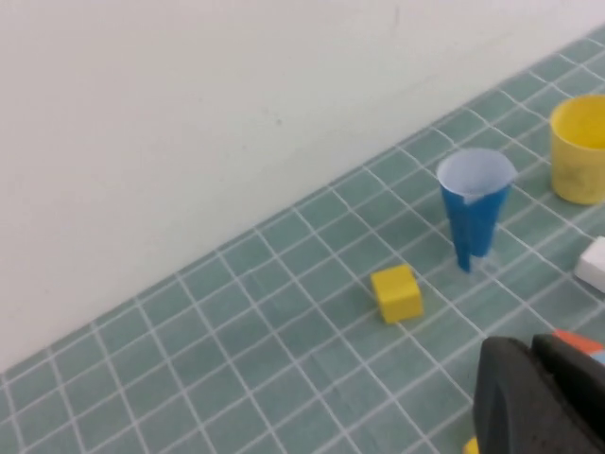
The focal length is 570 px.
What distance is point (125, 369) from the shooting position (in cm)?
57.8

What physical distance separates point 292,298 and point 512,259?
0.223 m

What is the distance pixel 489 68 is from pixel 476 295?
32.2cm

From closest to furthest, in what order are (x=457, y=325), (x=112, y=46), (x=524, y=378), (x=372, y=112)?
1. (x=524, y=378)
2. (x=112, y=46)
3. (x=457, y=325)
4. (x=372, y=112)

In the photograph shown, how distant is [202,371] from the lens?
558mm

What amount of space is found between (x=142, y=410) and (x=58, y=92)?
29.4 cm

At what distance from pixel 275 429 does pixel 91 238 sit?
25.7 cm

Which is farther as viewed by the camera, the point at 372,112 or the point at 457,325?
the point at 372,112

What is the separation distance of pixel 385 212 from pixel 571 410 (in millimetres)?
569

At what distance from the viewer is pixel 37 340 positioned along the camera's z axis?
2.008ft

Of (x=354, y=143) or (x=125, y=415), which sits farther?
(x=354, y=143)

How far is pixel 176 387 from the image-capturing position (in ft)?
1.810

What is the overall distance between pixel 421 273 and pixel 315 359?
13.9 cm

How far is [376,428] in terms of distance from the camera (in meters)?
0.484

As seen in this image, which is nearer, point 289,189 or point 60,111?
point 60,111

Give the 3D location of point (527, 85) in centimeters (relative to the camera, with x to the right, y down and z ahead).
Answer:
(28.6, -19.2, 74.7)

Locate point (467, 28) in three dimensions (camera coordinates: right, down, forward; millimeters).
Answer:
(185, -235, 660)

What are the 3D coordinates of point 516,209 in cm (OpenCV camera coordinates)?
(22.4, -2.7, 61.2)

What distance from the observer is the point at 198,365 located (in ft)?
1.848

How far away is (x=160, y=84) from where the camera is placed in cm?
50.6

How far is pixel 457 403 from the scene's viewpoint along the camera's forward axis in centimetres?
48.4

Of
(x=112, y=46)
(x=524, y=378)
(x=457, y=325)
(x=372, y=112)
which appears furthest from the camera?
(x=372, y=112)

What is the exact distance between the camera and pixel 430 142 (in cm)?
71.4
